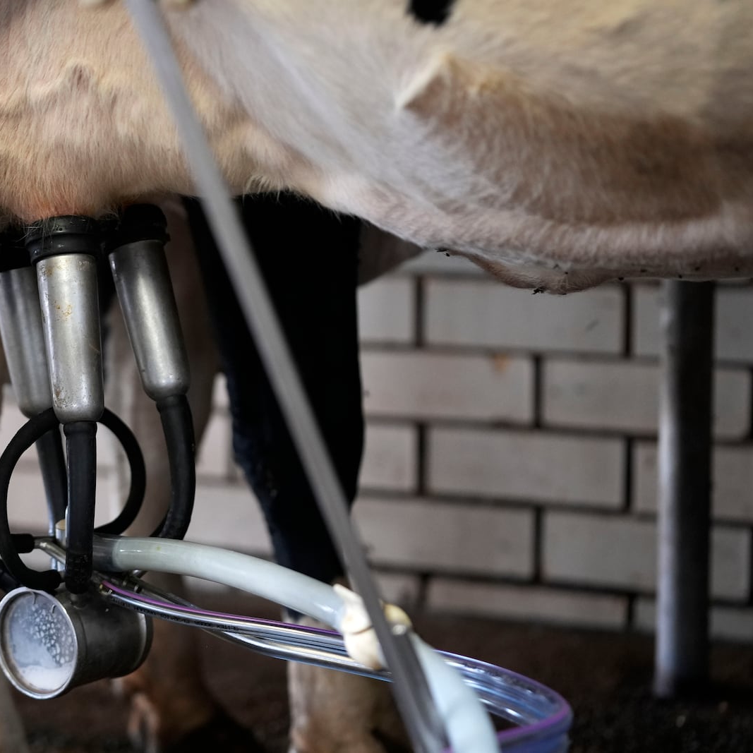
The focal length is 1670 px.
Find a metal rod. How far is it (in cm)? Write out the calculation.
Pixel: (684, 488)
Edge pixels: (680, 691), (690, 284)
Size in pixels = √((690 - 680)² + (691 - 284)²) = 407 px
Real size ≈ 52.8 cm
Distance from the camera = focal length · real size / size in pixels = 1670 · 52.8 / 407 = 216.6 cm
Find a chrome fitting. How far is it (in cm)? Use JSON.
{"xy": [65, 640], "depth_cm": 126.2}
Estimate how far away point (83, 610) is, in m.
1.268
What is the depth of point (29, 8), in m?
1.238
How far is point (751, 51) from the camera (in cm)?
107.9
